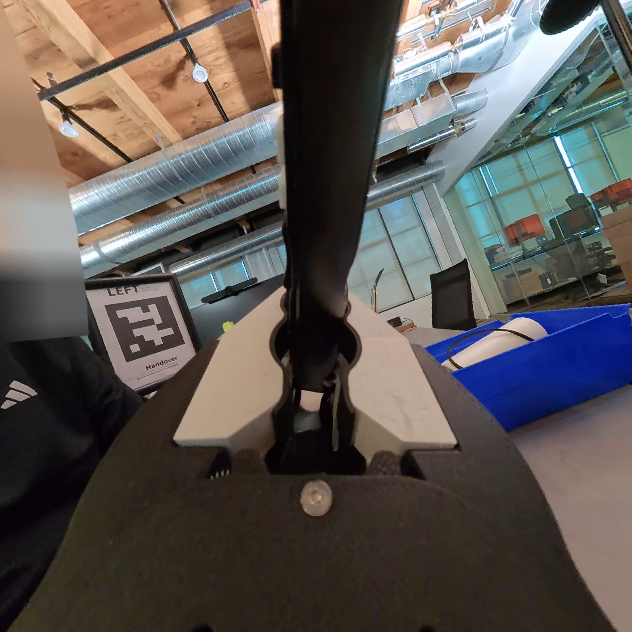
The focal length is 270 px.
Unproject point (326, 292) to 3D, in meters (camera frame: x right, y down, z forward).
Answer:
(0.003, -0.007, 0.084)

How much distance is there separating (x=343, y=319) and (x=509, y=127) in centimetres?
551.7

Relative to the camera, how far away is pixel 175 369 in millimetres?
728

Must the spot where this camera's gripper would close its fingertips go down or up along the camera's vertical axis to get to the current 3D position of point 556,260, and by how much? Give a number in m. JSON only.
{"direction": "up", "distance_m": 0.873}

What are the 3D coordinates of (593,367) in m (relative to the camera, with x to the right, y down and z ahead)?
(0.367, 0.068, 0.351)

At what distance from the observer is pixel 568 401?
35.3 cm

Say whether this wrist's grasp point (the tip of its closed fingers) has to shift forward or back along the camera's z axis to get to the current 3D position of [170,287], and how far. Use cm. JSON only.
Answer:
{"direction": "forward", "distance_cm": 62.9}

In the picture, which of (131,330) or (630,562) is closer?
(630,562)

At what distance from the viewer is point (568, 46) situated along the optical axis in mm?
2276

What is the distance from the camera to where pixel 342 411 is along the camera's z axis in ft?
0.255

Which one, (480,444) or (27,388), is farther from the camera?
(27,388)

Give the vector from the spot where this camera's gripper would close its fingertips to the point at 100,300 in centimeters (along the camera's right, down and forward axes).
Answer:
(-52.5, -2.3, 49.5)

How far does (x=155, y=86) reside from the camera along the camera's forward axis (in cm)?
240.9

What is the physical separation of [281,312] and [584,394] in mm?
458

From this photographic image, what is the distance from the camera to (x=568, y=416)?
13.37 inches

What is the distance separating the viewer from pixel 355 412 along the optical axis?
0.070 meters

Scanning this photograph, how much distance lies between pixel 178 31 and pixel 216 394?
2.666 meters

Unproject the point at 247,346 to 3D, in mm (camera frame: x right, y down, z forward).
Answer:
(-24, 10, 92)

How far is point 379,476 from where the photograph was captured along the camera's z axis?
5.5 cm

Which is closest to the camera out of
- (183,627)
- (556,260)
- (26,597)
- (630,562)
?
(183,627)

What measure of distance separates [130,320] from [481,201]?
587.4 cm

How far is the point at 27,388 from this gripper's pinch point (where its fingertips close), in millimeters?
353

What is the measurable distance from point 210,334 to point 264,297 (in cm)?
98.9

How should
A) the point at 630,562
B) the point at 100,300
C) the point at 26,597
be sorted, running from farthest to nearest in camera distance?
the point at 100,300 > the point at 26,597 > the point at 630,562

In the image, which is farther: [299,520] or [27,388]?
[27,388]

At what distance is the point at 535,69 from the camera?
2.602 m

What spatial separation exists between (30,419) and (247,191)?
3525mm
